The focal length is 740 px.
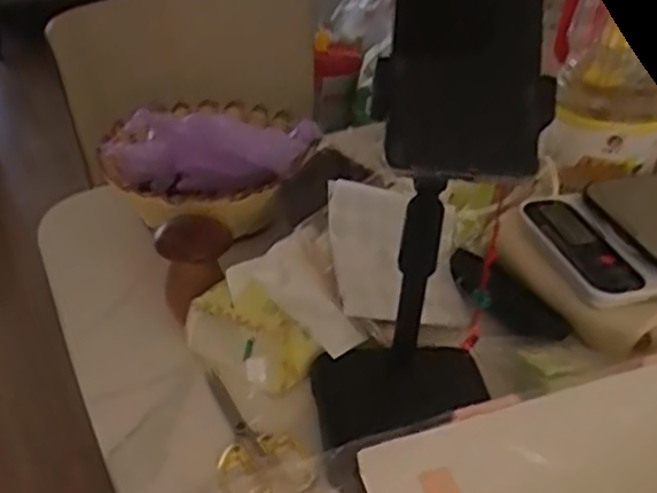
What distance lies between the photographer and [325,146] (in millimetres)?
684

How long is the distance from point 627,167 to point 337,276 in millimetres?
319

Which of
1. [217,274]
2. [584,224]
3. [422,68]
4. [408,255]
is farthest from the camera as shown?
[584,224]

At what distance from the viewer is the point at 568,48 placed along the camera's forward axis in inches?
28.33

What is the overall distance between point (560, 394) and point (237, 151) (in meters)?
0.347

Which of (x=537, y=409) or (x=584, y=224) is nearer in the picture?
(x=537, y=409)

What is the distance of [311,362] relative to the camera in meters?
0.557

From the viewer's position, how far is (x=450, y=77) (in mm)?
390

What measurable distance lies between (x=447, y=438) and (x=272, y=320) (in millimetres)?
144

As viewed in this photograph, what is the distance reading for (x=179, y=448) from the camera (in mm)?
493

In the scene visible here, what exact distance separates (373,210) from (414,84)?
215 millimetres

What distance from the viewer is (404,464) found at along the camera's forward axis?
45.4 cm

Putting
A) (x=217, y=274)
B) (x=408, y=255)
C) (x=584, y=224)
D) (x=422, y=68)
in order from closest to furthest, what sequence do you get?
(x=422, y=68) < (x=408, y=255) < (x=217, y=274) < (x=584, y=224)

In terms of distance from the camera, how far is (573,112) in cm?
70.5

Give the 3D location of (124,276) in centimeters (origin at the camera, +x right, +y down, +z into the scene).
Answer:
(-18.3, 2.7, 65.1)

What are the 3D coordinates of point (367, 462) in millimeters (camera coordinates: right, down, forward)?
(23, 131, 451)

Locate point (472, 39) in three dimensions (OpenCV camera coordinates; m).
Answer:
(0.072, -0.104, 0.397)

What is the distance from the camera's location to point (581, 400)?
1.634 feet

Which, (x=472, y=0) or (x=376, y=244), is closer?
(x=472, y=0)

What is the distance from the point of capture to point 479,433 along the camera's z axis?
47.1 cm

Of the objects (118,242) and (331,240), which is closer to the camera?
(331,240)

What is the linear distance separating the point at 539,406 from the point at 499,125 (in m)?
0.201

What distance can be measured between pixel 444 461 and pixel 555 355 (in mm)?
145
